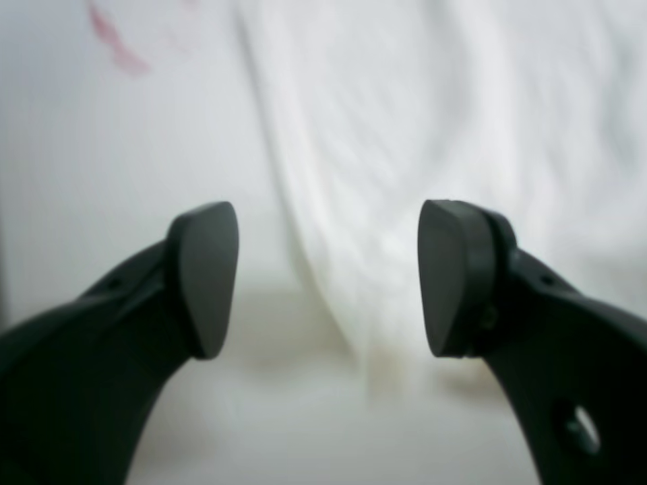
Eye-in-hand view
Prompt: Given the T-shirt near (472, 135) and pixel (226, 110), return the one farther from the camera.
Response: pixel (226, 110)

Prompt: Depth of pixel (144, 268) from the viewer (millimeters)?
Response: approximately 83 millimeters

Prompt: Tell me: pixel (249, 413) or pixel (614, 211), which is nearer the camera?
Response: pixel (614, 211)

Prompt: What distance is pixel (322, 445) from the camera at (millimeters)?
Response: approximately 231 millimeters

